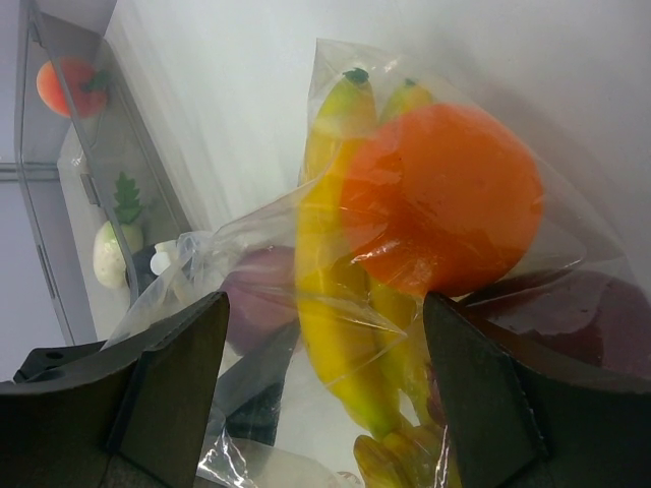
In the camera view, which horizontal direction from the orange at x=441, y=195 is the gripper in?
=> left
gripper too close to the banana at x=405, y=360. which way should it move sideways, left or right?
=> left
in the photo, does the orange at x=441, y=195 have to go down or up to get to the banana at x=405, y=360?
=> down
